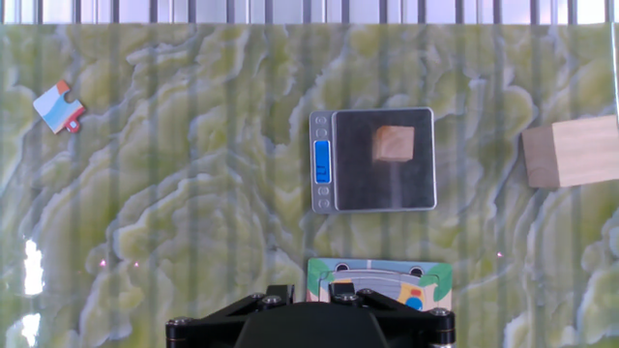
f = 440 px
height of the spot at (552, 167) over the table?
It's 4.6 centimetres up.
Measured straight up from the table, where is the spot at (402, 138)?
Its height is 4.6 centimetres.
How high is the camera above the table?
It's 45.7 centimetres up.
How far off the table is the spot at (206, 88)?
It's 0.0 centimetres up.
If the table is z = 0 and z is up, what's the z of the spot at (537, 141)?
It's 3.0 centimetres up.
